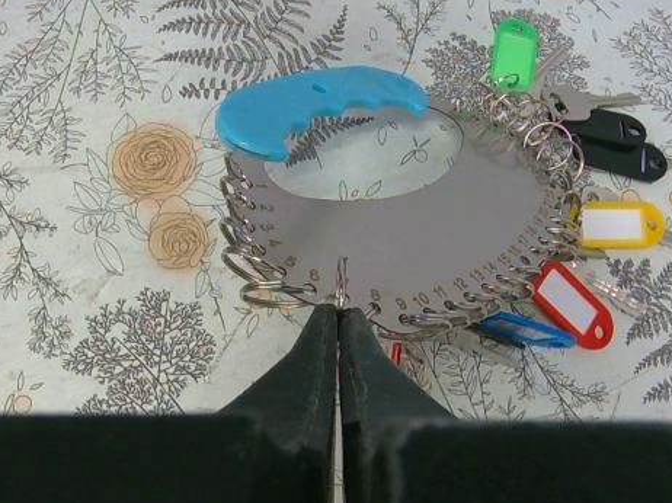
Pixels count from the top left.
Need to know the nearer one: the point at <466, 212> or the keys at <621, 224>.
=> the point at <466, 212>
What's the range from the camera to the point at <252, 143>?
=> 191 millimetres
Is the distance from the camera to the point at <88, 336> smaller than the distance from the camera to the point at <429, 282>? (yes/no)
=> no
